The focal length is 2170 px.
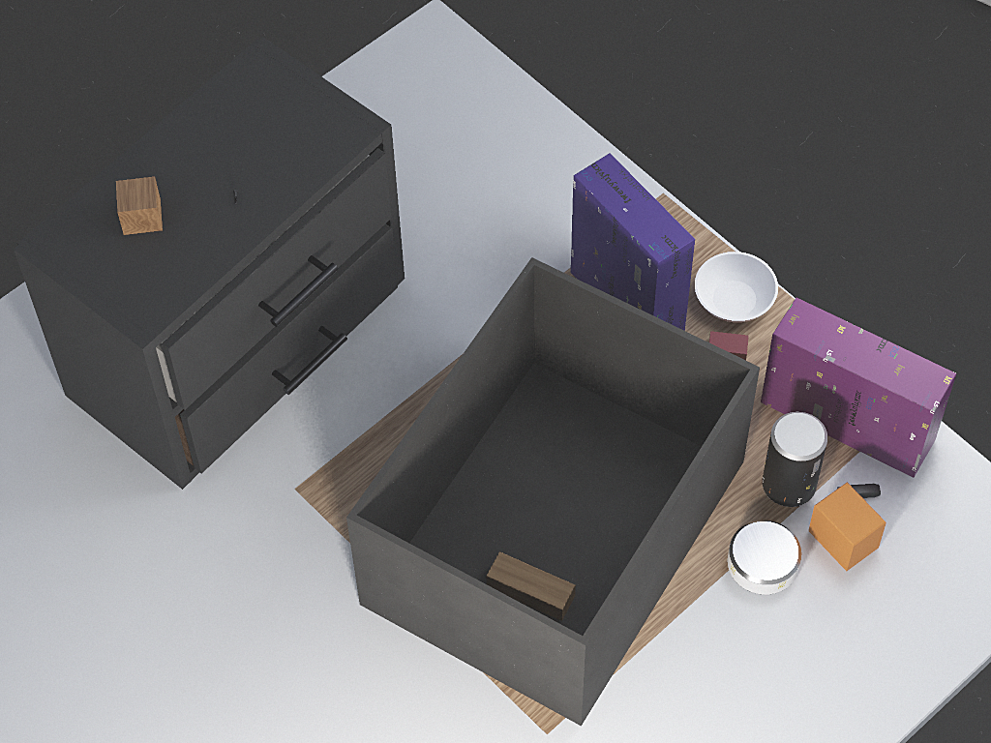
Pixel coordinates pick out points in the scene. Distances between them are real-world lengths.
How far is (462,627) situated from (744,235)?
164.8 centimetres

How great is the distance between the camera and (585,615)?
253.8cm

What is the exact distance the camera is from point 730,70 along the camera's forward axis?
162.04 inches

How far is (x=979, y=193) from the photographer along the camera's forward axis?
3.956 metres

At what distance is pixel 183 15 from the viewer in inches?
165.53

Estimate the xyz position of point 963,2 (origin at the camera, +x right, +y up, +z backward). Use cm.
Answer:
(90.6, 71.5, -419.7)

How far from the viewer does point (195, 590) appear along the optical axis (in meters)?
2.566

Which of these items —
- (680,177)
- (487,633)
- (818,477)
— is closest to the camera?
(487,633)

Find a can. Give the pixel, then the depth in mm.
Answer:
(764, 557), 2539 mm

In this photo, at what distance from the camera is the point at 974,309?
382.4 centimetres

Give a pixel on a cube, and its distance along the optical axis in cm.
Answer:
(138,205), 241.5 cm

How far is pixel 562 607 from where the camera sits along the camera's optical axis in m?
2.511

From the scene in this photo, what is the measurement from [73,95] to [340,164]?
5.735ft

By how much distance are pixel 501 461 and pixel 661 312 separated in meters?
0.268

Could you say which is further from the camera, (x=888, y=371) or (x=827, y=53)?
(x=827, y=53)

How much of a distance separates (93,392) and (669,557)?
0.721 meters

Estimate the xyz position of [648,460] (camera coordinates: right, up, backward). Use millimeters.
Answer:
(187, -108, -2647)

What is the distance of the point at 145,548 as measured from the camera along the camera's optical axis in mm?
2596

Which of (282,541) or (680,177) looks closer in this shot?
(282,541)
